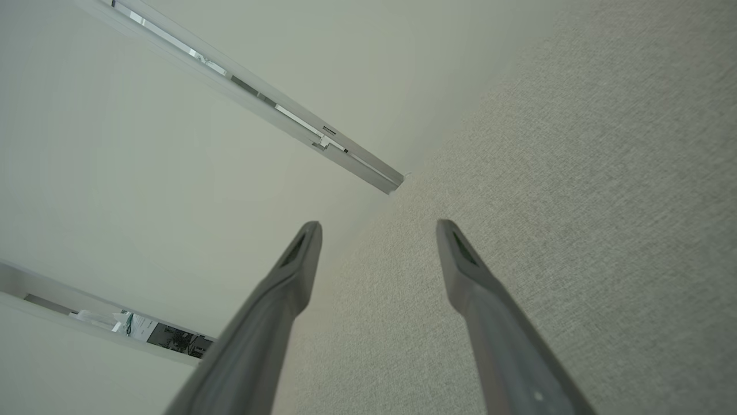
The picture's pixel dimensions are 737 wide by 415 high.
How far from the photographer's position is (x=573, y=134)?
8.70 inches

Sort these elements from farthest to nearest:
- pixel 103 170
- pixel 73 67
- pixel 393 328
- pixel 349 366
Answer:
pixel 103 170
pixel 73 67
pixel 349 366
pixel 393 328

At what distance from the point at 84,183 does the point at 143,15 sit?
0.532 m

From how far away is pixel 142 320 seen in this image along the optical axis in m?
1.123

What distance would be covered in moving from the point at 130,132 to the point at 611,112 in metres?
0.979

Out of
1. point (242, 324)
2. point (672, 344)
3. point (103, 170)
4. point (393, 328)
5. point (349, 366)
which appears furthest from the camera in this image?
point (103, 170)

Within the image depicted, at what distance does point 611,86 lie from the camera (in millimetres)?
213

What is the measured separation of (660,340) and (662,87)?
6.37 inches

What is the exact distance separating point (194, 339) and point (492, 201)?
1396 mm

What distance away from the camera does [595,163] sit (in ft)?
0.638

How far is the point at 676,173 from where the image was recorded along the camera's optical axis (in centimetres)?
15.1

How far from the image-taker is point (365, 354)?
30.8cm

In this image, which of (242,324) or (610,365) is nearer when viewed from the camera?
(242,324)

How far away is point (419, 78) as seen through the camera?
26.50 inches

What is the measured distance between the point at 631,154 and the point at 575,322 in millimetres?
112

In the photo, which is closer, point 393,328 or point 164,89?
point 393,328

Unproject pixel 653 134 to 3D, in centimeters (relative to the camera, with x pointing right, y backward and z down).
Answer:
(17.7, -17.0, -4.5)

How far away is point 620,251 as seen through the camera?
0.157 m

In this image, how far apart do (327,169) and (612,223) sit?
69.6cm

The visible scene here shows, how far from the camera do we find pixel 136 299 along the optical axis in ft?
3.540

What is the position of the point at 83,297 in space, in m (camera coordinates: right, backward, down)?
(-1.123, -1.074, 0.358)

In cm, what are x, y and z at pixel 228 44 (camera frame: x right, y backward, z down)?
(-31.7, -63.6, -37.0)

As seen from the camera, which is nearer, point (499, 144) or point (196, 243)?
point (499, 144)
